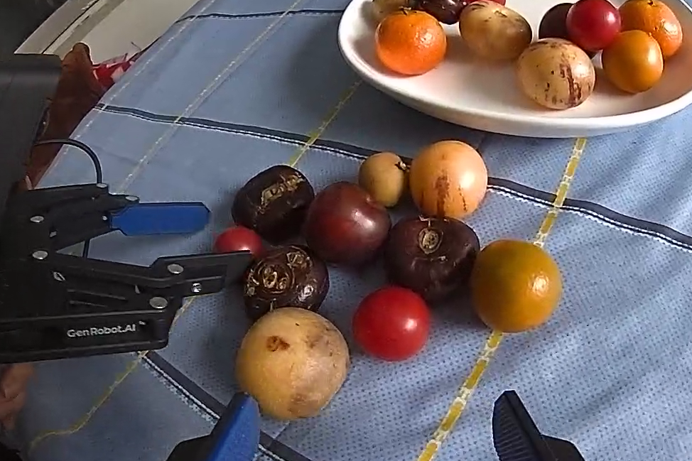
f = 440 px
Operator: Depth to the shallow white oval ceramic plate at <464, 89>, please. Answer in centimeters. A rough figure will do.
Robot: The shallow white oval ceramic plate at <464, 89> sits 24 cm from the camera.
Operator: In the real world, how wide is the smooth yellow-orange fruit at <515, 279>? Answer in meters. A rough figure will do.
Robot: For the smooth yellow-orange fruit at <515, 279>, the width is 0.04 m.
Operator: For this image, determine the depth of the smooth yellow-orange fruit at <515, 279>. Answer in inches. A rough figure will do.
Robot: Measured from the camera, the smooth yellow-orange fruit at <515, 279> is 6 in away.
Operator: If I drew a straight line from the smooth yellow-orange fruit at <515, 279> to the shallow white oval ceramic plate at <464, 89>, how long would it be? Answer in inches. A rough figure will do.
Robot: distance from the smooth yellow-orange fruit at <515, 279> to the shallow white oval ceramic plate at <464, 89> is roughly 6 in
